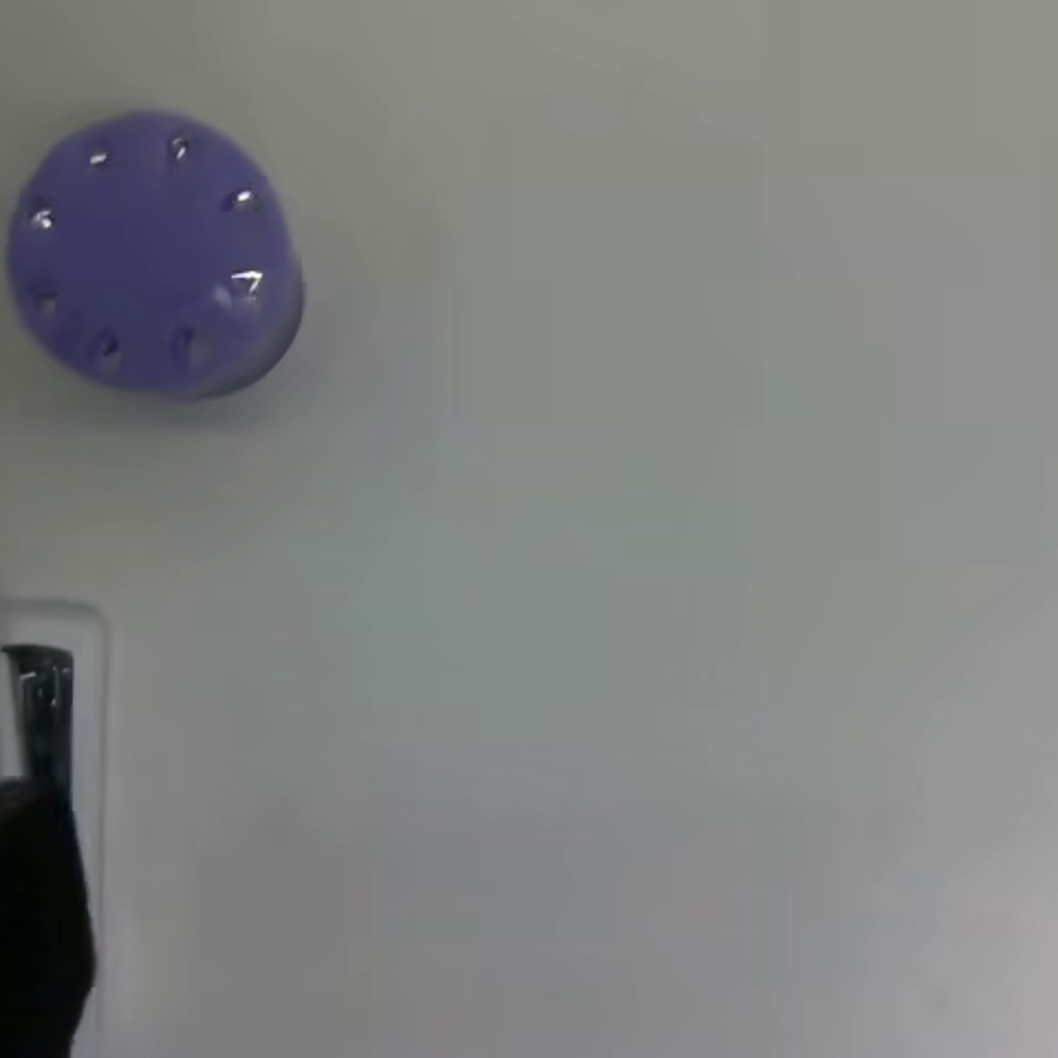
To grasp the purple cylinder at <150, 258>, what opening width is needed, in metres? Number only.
0.076

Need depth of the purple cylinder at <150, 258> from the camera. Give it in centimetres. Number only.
36.9

